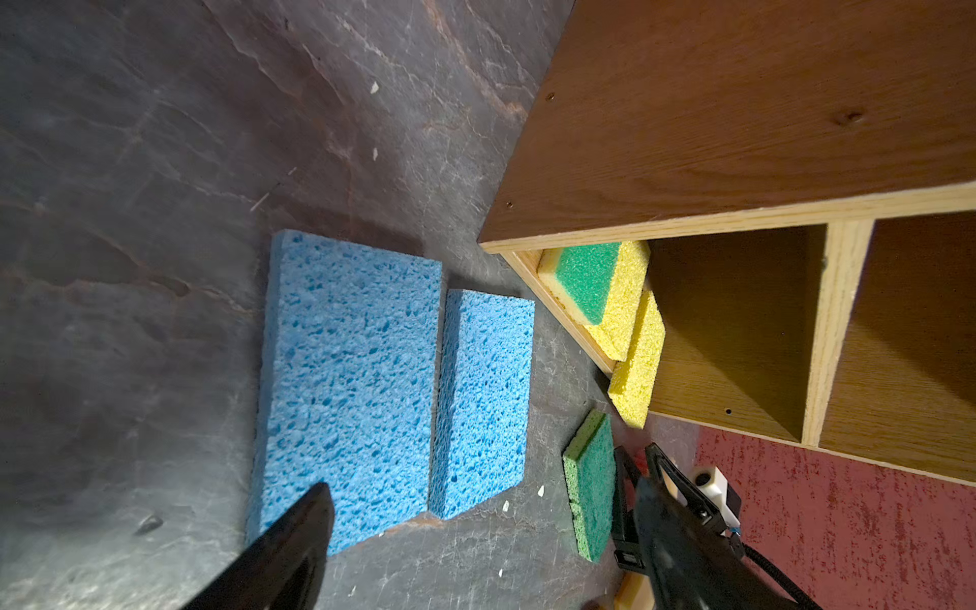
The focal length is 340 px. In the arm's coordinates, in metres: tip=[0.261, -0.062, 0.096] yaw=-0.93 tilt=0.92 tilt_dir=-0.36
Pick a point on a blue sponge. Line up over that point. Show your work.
Blue sponge: pixel (354, 299)
Going straight down, the gripper lands at: (346, 431)
Offset right in the image ~ 0.004 m
Offset up in the image ~ 0.052 m
Image right, in the arm's axes = (cos(yaw), sin(yaw)) = (cos(-0.93), sin(-0.93)) = (0.598, -0.802)
Image up, in the arm's axes = (-sin(yaw), cos(yaw)) = (0.802, 0.598)
Move = offset right * image right + offset up * image up = 0.004 * (0.598, -0.802) + 0.052 * (0.802, 0.598) = (0.044, 0.028) m
Target = tip + move = (0.261, -0.062) + (0.044, 0.028) = (0.305, -0.034) m
Distance to move = sqrt(0.044**2 + 0.028**2) = 0.052 m
Already lined up (within 0.02 m)? 0.052 >= 0.02, so no
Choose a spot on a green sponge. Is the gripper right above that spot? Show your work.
Green sponge: pixel (587, 462)
Going straight down, the gripper lands at: (346, 431)
Offset right in the image ~ 0.228 m
Offset up in the image ~ -0.090 m
Image right, in the arm's axes = (cos(yaw), sin(yaw)) = (cos(-0.93), sin(-0.93)) = (0.598, -0.802)
Image up, in the arm's axes = (-sin(yaw), cos(yaw)) = (0.802, 0.598)
Move = offset right * image right + offset up * image up = 0.228 * (0.598, -0.802) + (-0.090) * (0.802, 0.598) = (0.064, -0.237) m
Target = tip + move = (0.261, -0.062) + (0.064, -0.237) = (0.325, -0.299) m
Distance to move = sqrt(0.064**2 + (-0.237)**2) = 0.245 m
Lined up (within 0.02 m)? 0.245 >= 0.02, so no
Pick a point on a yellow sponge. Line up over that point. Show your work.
Yellow sponge: pixel (632, 382)
Going straight down, the gripper lands at: (346, 431)
Offset right in the image ~ 0.277 m
Offset up in the image ~ -0.027 m, after correcting for the viewing angle (in raw pixels, the point is above the landing spot)
Image right, in the arm's axes = (cos(yaw), sin(yaw)) = (cos(-0.93), sin(-0.93)) = (0.598, -0.802)
Image up, in the arm's axes = (-sin(yaw), cos(yaw)) = (0.802, 0.598)
Move = offset right * image right + offset up * image up = 0.277 * (0.598, -0.802) + (-0.027) * (0.802, 0.598) = (0.144, -0.238) m
Target = tip + move = (0.261, -0.062) + (0.144, -0.238) = (0.405, -0.300) m
Distance to move = sqrt(0.144**2 + (-0.238)**2) = 0.278 m
Already lined up (within 0.02 m)? 0.278 >= 0.02, so no
